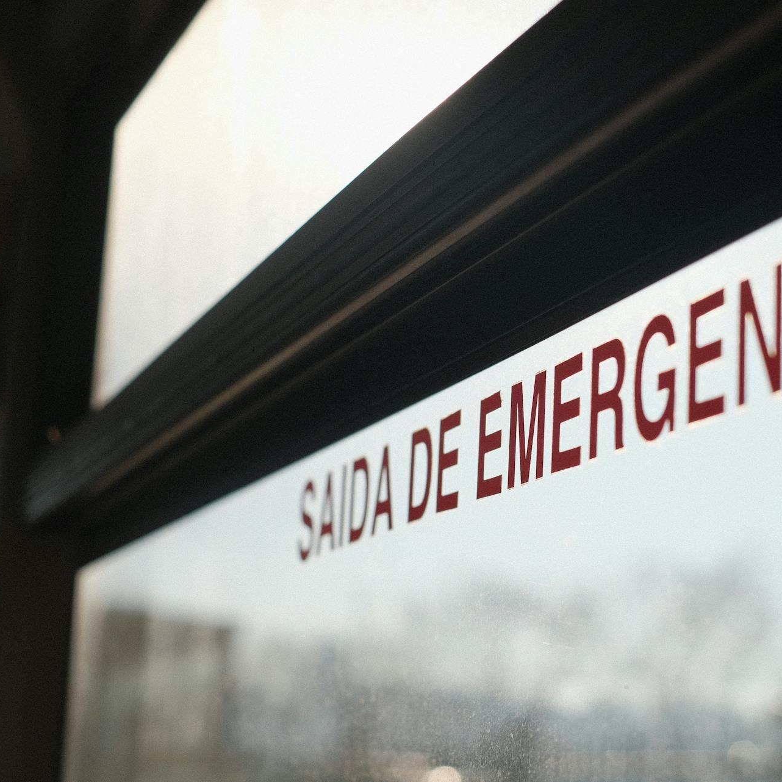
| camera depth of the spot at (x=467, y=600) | 0.609 m |
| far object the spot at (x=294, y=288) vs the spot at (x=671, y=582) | the spot at (x=294, y=288) |
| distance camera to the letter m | 0.585 m |
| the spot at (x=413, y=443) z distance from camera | 0.656 m |
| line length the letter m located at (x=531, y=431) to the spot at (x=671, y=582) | 0.094 m |
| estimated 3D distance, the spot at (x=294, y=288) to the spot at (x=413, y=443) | 0.085 m |
